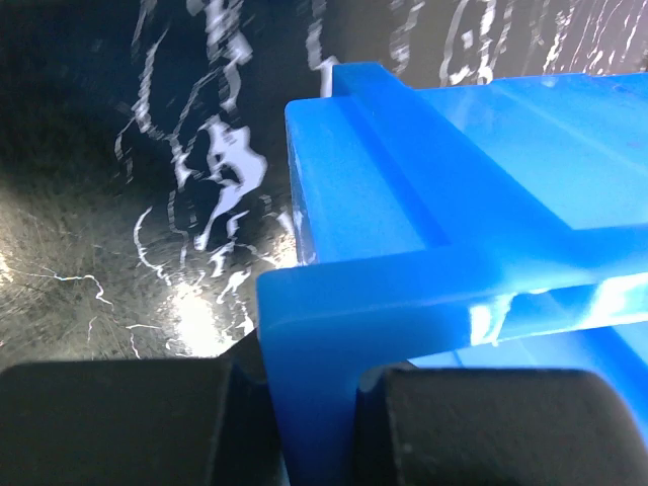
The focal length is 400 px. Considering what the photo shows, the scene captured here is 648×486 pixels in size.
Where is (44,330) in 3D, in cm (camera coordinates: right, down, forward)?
(-10.8, 3.2, 14.9)

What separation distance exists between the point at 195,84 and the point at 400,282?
123mm

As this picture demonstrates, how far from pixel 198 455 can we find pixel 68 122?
0.417 ft

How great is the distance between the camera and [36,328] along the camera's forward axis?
0.147 m

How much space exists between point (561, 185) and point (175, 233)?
14.1 cm

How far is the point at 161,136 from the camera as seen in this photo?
0.469ft

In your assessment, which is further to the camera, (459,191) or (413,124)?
(413,124)

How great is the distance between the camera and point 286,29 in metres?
0.155

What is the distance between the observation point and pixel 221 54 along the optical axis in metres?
0.143

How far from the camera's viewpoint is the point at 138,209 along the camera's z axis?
150mm

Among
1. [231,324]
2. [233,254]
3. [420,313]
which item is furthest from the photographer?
[231,324]

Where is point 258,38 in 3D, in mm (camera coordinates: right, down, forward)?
(-25, -79, 149)

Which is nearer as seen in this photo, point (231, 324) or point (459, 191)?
point (459, 191)

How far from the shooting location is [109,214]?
0.144 m

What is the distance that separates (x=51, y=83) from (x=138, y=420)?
121 mm

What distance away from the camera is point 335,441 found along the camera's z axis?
0.204ft

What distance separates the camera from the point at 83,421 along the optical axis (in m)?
0.033

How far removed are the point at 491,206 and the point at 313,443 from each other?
50 millimetres

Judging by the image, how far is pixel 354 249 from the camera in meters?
0.069

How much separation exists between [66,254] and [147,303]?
0.043 metres

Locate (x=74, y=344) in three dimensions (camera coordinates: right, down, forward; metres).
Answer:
(-0.103, 0.040, 0.160)

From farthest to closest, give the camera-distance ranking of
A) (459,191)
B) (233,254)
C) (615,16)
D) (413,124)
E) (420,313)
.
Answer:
(615,16) → (233,254) → (413,124) → (459,191) → (420,313)
